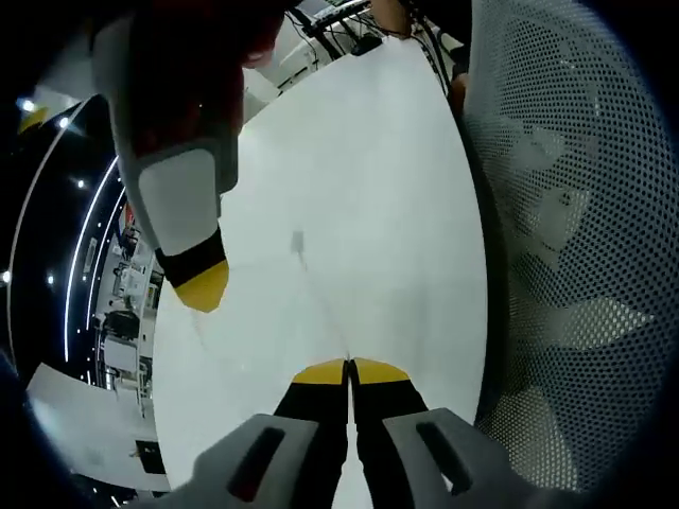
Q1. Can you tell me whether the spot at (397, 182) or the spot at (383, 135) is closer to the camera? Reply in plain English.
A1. Should be the spot at (397, 182).

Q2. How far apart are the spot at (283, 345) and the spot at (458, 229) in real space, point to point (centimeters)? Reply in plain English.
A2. roughly 21.6 centimetres

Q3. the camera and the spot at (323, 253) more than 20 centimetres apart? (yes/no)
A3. yes

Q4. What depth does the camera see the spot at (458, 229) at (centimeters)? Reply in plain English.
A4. Somewhere near 16.8 centimetres.

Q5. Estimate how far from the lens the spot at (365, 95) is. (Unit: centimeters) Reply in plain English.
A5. The camera is 32.0 centimetres from the spot at (365, 95).

